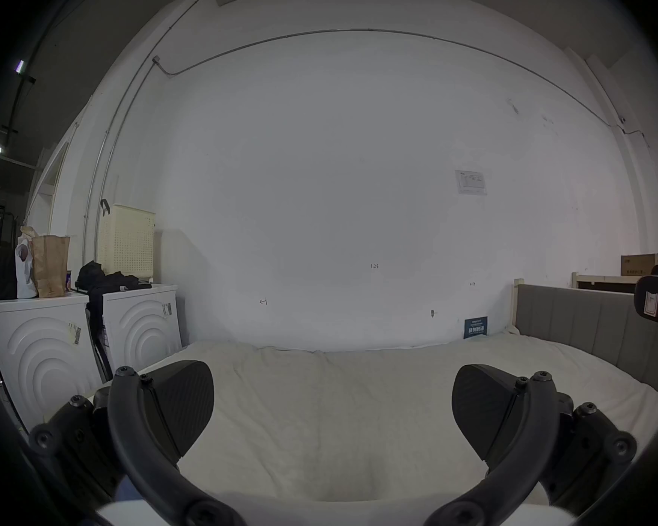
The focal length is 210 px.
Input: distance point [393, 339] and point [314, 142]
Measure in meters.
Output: 1.284 metres
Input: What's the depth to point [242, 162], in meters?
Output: 1.248 metres
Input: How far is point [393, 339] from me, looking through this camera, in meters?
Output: 1.137 metres
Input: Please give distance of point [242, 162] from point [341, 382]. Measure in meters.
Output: 1.384 metres
